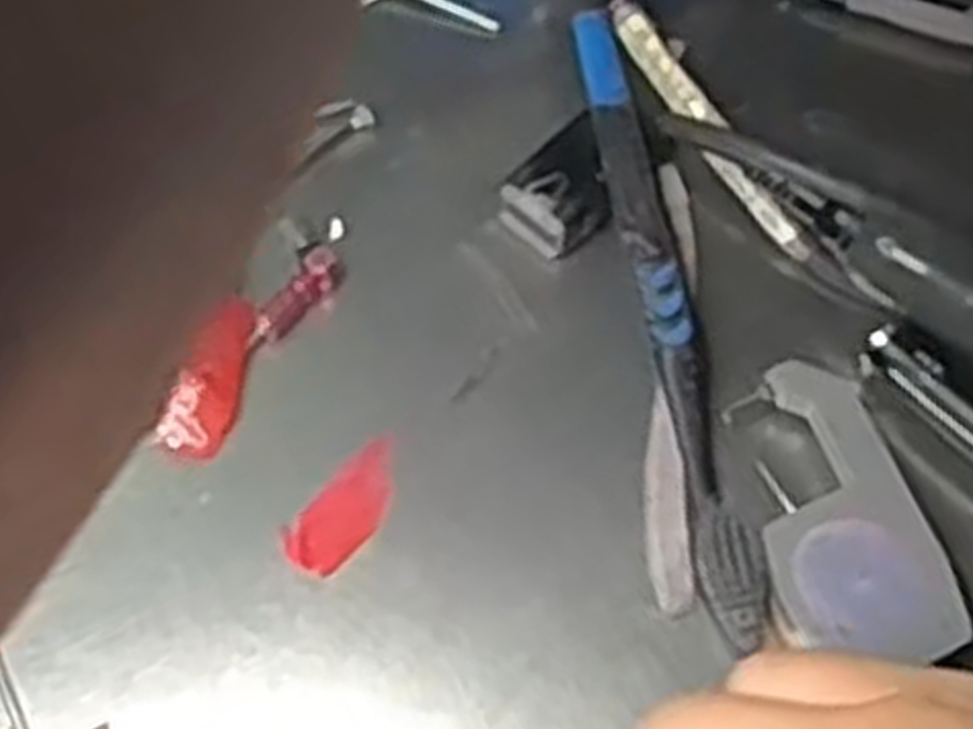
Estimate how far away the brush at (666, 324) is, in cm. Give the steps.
Edges: (600, 9), (745, 655)
True span across the view ≈ 15.9 cm
Apparent span = sqrt((745 - 600)^2 + (655 - 9)^2) = 662 px
Focal length ≈ 1600 px
Distance from the camera = focal length * true span / apparent span = 1600 * 15.9 / 662 = 38.4 cm
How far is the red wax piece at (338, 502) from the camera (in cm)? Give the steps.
Edges: (391, 448), (286, 562)
True span across the view ≈ 3.5 cm
Apparent span = sqrt((391 - 286)^2 + (562 - 448)^2) = 155 px
Distance from the camera = focal length * true span / apparent span = 1600 * 3.5 / 155 = 36.1 cm
